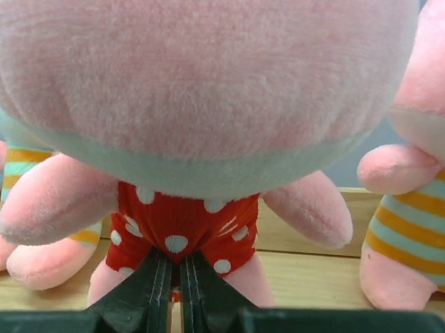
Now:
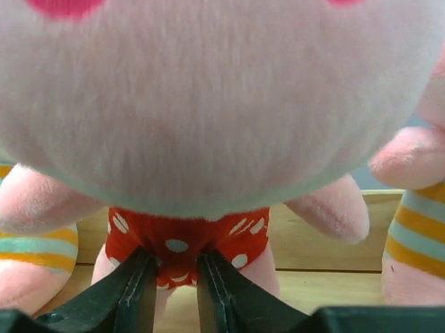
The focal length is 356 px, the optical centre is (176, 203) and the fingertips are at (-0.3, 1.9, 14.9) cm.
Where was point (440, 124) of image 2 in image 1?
[414, 143]
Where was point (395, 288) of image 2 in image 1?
[369, 272]
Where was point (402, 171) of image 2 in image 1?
[383, 182]
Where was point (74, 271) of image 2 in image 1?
[98, 245]
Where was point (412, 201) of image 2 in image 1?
[389, 203]
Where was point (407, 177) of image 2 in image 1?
[387, 186]
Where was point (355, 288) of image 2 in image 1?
[337, 270]
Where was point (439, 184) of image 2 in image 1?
[411, 192]
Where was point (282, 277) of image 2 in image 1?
[276, 259]
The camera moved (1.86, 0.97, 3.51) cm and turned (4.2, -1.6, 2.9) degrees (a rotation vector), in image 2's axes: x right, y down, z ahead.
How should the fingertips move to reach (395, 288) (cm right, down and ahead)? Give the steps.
Match in image 1: (369, 272)
Lens distortion: small
Corrected for the turn = (369, 272) rotated by (-4.2, 1.6, -2.9) degrees = (389, 290)
Shift in x = 389 - 395 = -6 px, too small to triangulate
Depth by eye ~ 17.8 cm
Right of the camera ~ 11.1 cm
Down from the camera ~ 4.3 cm
From the fingertips = (right, down, depth) - fingertips = (11.1, 4.3, 17.8) - (-0.3, 1.9, 14.9) = (11.4, 2.4, 2.9) cm
Is that point where the fingertips would close? no
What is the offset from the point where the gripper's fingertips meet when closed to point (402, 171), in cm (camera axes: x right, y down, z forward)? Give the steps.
Match in image 1: (383, 182)
Lens distortion: small
Corrected for the turn = (383, 182) rotated by (-4.2, 1.6, -2.9) degrees = (395, 197)
Shift in y = 197 - 171 = 26 px
Pixels from centre = 197 - 203 = -6 px
Depth = (focal length * move down - pixels from centre * move ahead) / shift = (356 * 0.97 - (-6) * 3.51) / 26 = (345.32 - (-21.06)) / 26 = 366.38 / 26 = 14.1 cm
Right of the camera ~ 9.1 cm
Down from the camera ~ -1.3 cm
From the fingertips = (right, down, depth) - fingertips = (9.1, -1.3, 14.1) - (-0.3, 1.9, 14.9) = (9.4, -3.2, -0.8) cm
Is that point where the fingertips would close? no
